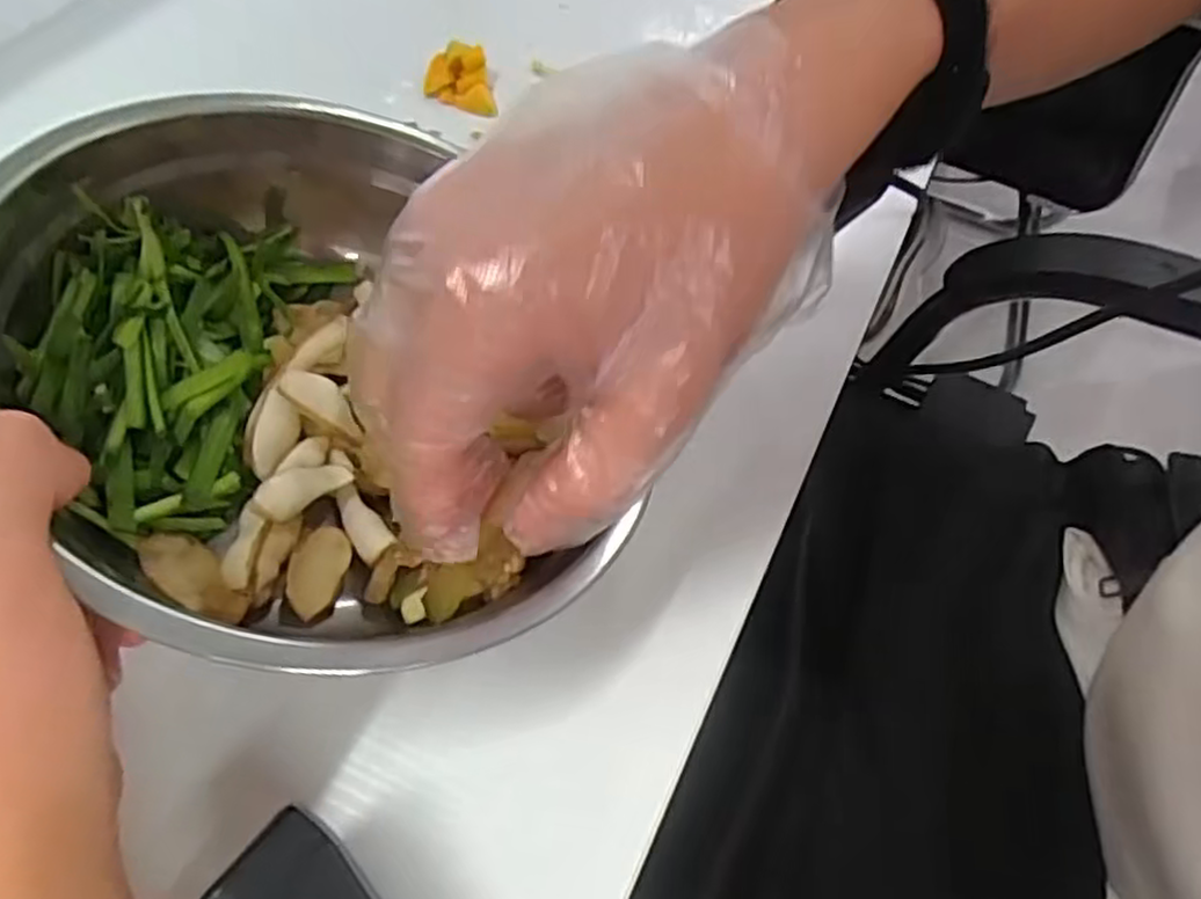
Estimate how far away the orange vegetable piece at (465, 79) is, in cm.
43.3
